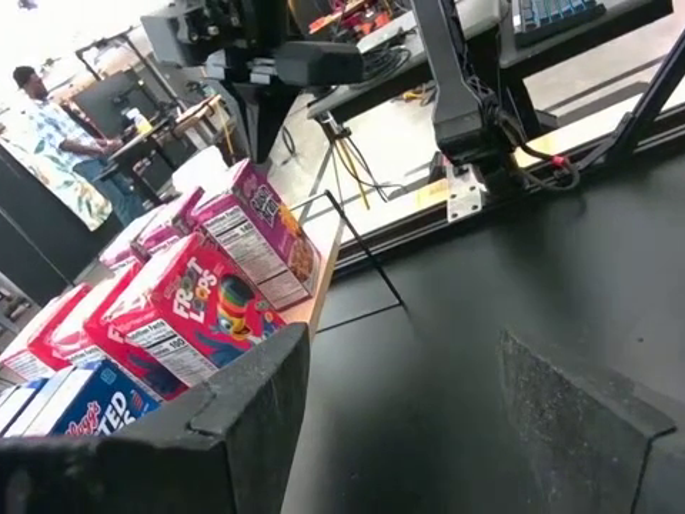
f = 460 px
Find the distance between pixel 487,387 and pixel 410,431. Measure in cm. 8.3
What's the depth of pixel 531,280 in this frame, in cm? 49.0
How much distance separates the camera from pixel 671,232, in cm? 43.5
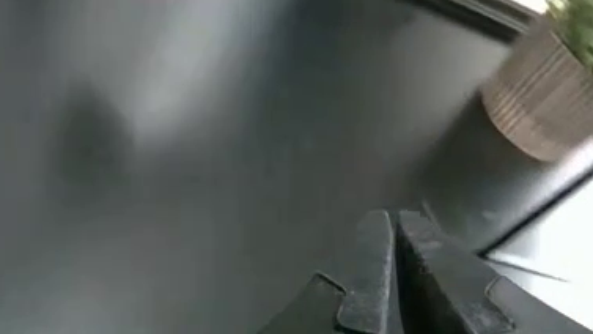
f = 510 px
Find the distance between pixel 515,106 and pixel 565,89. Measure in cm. 5.8
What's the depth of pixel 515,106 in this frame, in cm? 50.3
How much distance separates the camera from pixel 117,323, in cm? 30.4
